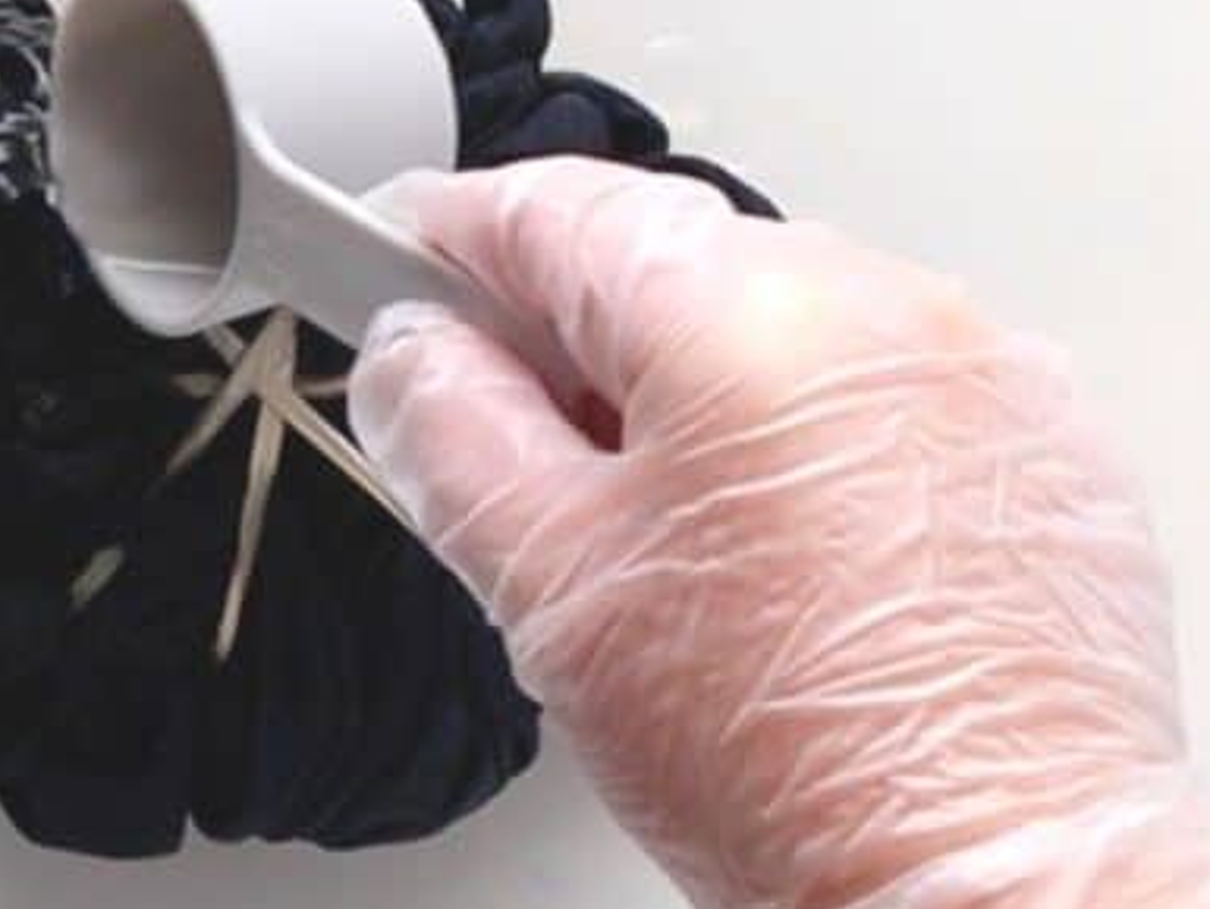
The distance of the measuring cup handle at [407, 278] from the white measuring cup at [259, 146] is about 31 mm.
The distance of the clear plastic glove at [828, 636] from the bundled fabric at [165, 470] is about 173 mm.
The distance of pixel [353, 102] from pixel [1007, 133] is about 170 mm.
The distance of pixel [796, 548] from pixel [982, 58] is about 226 mm.
The distance between the lens and the clear plastic glove at [828, 636] is 504 mm.
The white measuring cup at [259, 146] has a depth from the camera of 551 mm.
